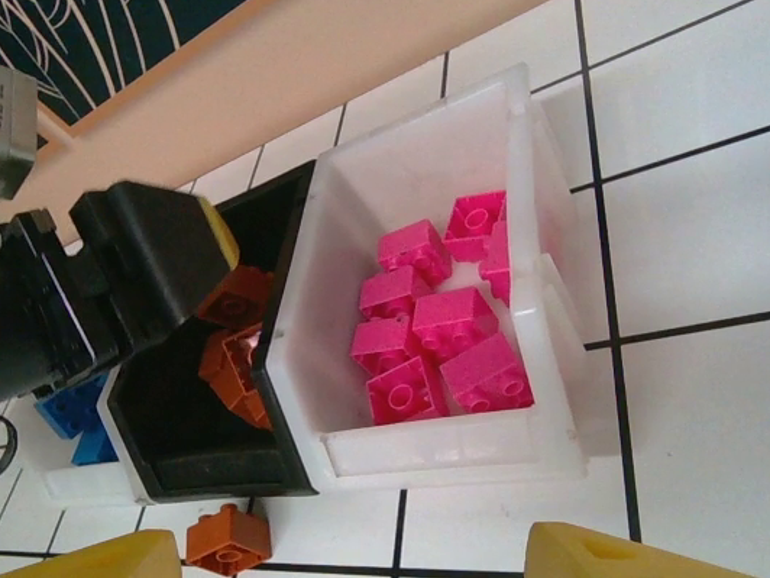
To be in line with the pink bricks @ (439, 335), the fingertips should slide 4.6 cm right.
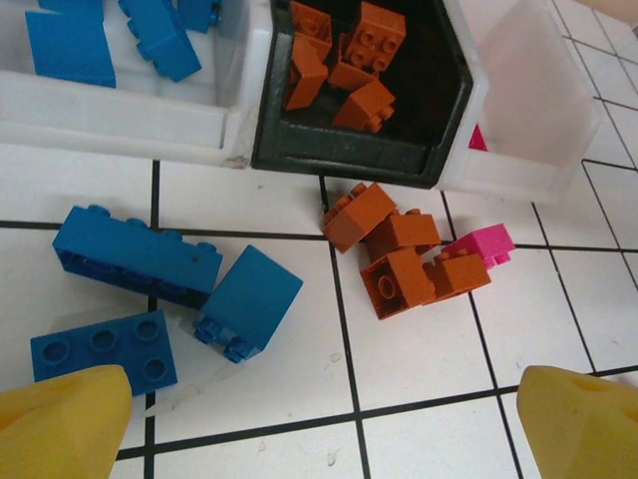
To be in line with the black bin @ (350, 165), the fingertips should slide 1.7 cm right.
